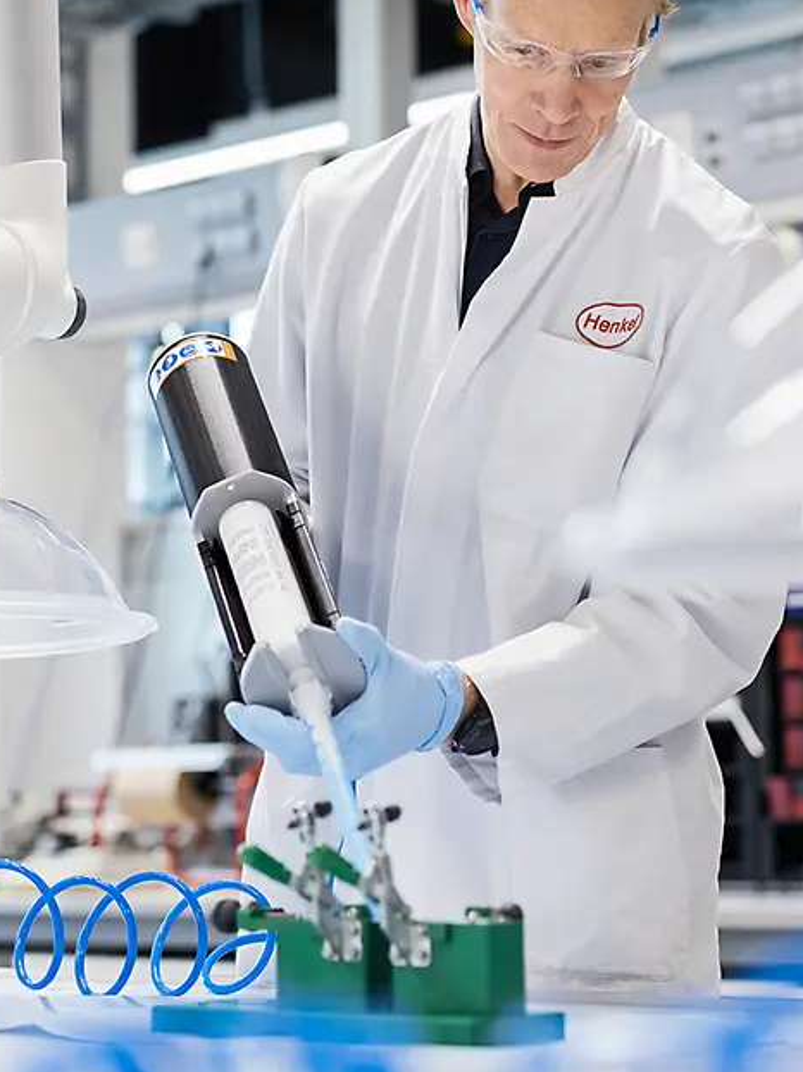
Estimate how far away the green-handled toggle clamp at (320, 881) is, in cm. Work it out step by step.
Edge pixels: (301, 803), (339, 962)
Real size ≈ 8.1 cm
Apparent size = √((339 − 301)² + (962 − 803)²) = 163 px
Focal length ≈ 2070 px
Depth = focal length × real size ÷ apparent size = 2070 × 8.1 ÷ 163 = 102.9 cm
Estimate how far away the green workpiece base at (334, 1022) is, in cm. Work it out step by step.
Edge pixels: (151, 1017), (565, 1033)
Real size ≈ 19.4 cm
Apparent size = √((565 − 151)² + (1033 − 1017)²) = 414 px
Depth = focal length × real size ÷ apparent size = 2070 × 19.4 ÷ 414 = 97.0 cm
